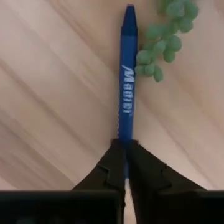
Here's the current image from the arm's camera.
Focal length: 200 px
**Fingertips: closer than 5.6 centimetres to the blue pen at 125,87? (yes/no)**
yes

